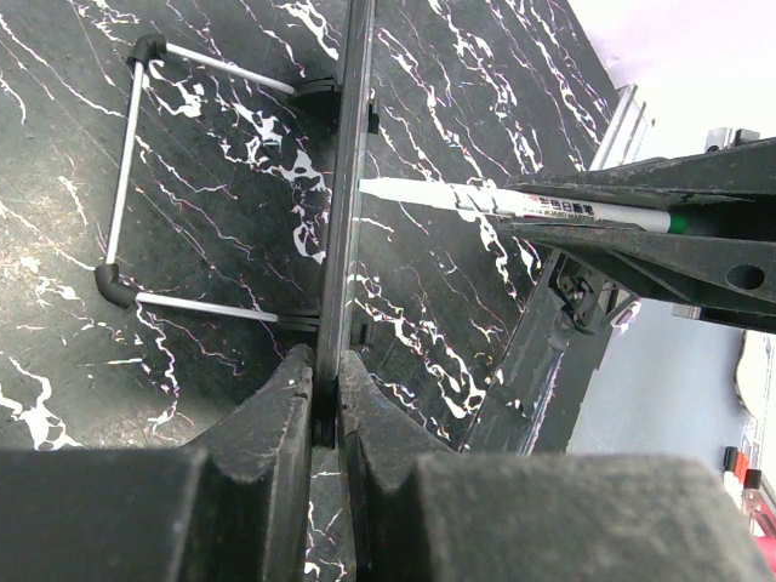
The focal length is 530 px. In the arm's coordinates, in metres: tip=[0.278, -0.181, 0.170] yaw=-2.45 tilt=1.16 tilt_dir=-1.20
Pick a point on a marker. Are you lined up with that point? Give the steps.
Marker: pixel (452, 197)
Going straight down, the gripper lands at: (145, 372)
Gap right in the image ≈ 0.062 m
Gap up in the image ≈ 0.063 m
Image right, in the arm's axes = (cos(yaw), sin(yaw)) = (cos(-2.45), sin(-2.45)) = (-0.770, -0.638)
Image up, in the arm's axes = (-sin(yaw), cos(yaw)) = (0.638, -0.770)
Move = gap right × image right + gap up × image up = 0.062 × (-0.770, -0.638) + 0.063 × (0.638, -0.770) = (-0.008, -0.088) m
Goal = tip + move = (0.278, -0.181) + (-0.008, -0.088) = (0.270, -0.269) m
Distance to move = √((-0.008)² + (-0.088)²) = 0.088 m
Lined up (within 0.02 m)? 0.088 ≥ 0.02, so no
